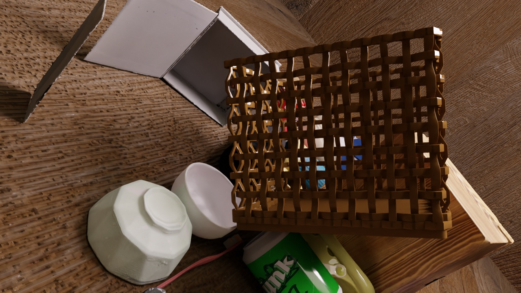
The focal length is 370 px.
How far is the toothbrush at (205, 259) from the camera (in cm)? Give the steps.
Opposite edges: (162, 288), (240, 236)
Real size across the line of sight ≈ 11.7 cm
Apparent size = sqrt((240 - 162)^2 + (288 - 236)^2) = 94 px
Depth = focal length * real size / apparent size = 370 * 11.7 / 94 = 46.1 cm
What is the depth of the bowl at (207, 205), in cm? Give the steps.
Opposite edges: (204, 163), (204, 238)
Real size across the line of sight ≈ 10.3 cm
Apparent size = 238 - 163 = 75 px
Depth = focal length * real size / apparent size = 370 * 10.3 / 75 = 50.8 cm
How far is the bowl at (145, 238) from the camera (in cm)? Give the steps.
Opposite edges: (86, 231), (191, 231)
Real size across the line of sight ≈ 11.6 cm
Apparent size = 191 - 86 = 105 px
Depth = focal length * real size / apparent size = 370 * 11.6 / 105 = 40.9 cm
